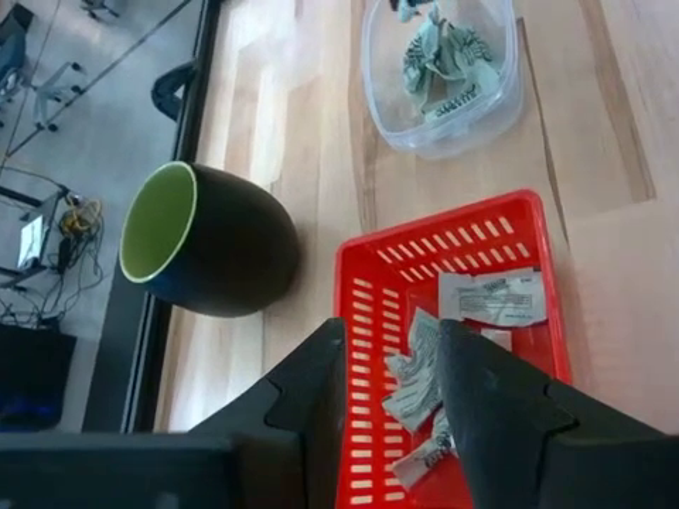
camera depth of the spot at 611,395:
20.3 cm.
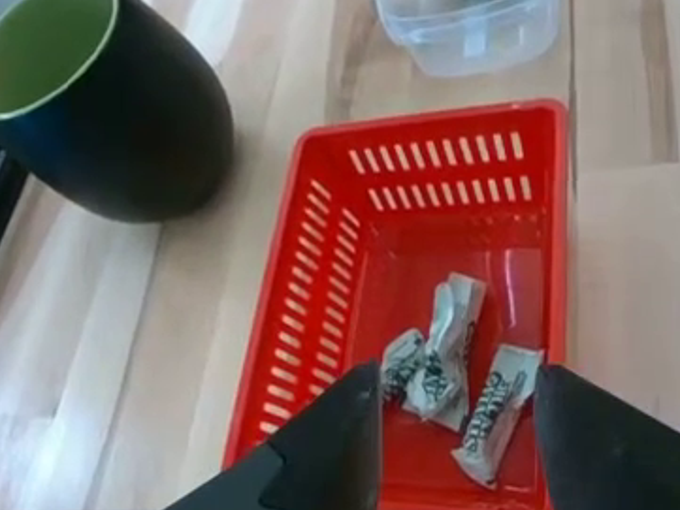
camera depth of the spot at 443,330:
23.6 cm.
